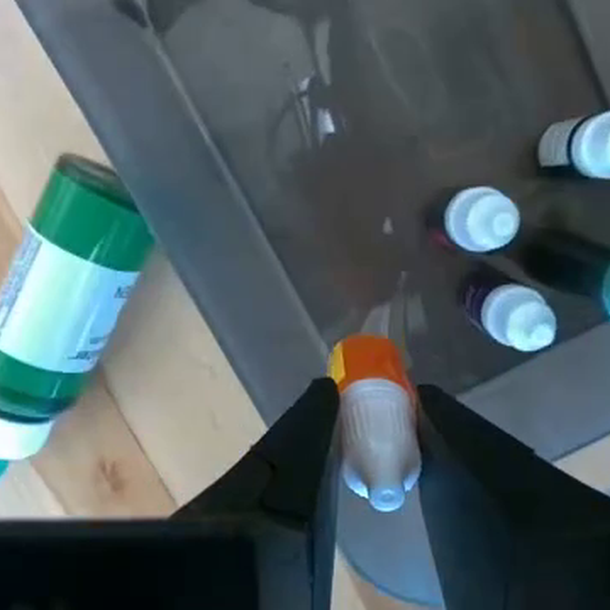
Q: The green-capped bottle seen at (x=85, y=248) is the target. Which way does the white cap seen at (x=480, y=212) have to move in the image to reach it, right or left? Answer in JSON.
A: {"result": "left"}
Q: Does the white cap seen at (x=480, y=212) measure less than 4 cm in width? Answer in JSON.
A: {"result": true}
